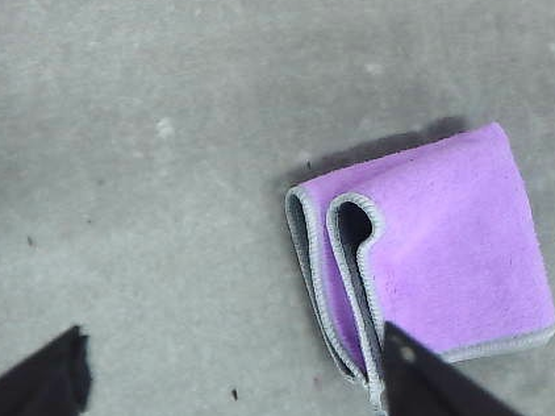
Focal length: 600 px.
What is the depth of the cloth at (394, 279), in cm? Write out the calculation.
Real size ≈ 12.6 cm
Endpoints: (313, 305), (534, 236)
Size in the image = sqrt((534 - 313)^2 + (305 - 236)^2) = 232 px
Distance = focal length * real size / size in the image = 600 * 12.6 / 232 = 32.6 cm
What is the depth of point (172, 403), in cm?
29.3
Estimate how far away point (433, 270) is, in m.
0.320
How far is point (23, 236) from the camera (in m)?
0.285
